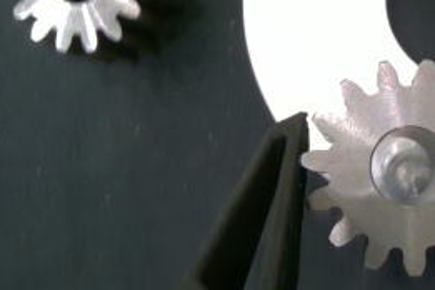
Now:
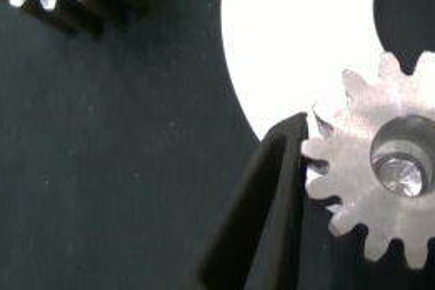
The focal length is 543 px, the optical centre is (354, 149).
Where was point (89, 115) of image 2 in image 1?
[136, 134]
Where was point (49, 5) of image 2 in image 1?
[90, 47]
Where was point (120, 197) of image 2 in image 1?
[173, 205]
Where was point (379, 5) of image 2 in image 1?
out of view
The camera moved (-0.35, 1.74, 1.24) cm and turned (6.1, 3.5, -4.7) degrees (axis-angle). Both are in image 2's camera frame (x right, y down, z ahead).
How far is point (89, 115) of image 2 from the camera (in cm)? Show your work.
Match in image 1: (136, 134)
Lens distortion: small
Without the rotation = (136, 134) rotated by (-6.1, -3.5, 4.7) degrees = (96, 172)
Shift in y = 172 - 115 = 57 px
Pixels from centre = 172 - 149 = 23 px
Depth = (focal length · move down - pixels from centre · move ahead) / shift = (543 · 1.74 - 23 · 1.24) / 57 = (944.82 - 28.52) / 57 = 916.3 / 57 = 16.1 cm
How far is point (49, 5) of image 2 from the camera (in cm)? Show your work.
Match in image 1: (90, 47)
Lens distortion: small
Without the rotation = (90, 47) rotated by (-6.1, -3.5, 4.7) degrees = (60, 81)
Shift in y = 81 - 5 = 76 px
Pixels from centre = 81 - 149 = -68 px
Depth = (focal length · move down - pixels from centre · move ahead) / shift = (543 · 1.74 - (-68) · 1.24) / 76 = (944.82 - (-84.32)) / 76 = 1029.14 / 76 = 13.5 cm
